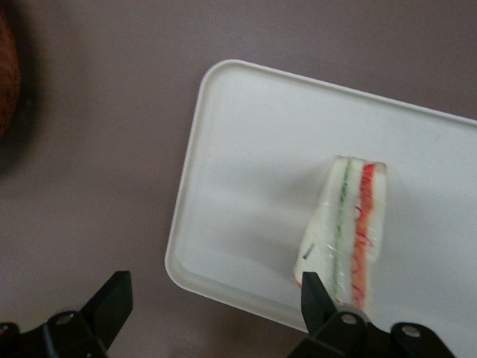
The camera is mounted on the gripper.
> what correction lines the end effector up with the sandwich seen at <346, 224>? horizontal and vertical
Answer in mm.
Right 99mm, up 5mm.
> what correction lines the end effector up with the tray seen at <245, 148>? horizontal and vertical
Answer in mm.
Right 18mm, up 63mm.
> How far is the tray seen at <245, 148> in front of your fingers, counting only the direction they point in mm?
About 157mm.
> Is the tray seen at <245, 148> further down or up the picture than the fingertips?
Up.
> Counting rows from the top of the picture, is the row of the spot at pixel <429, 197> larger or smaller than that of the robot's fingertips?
Smaller.
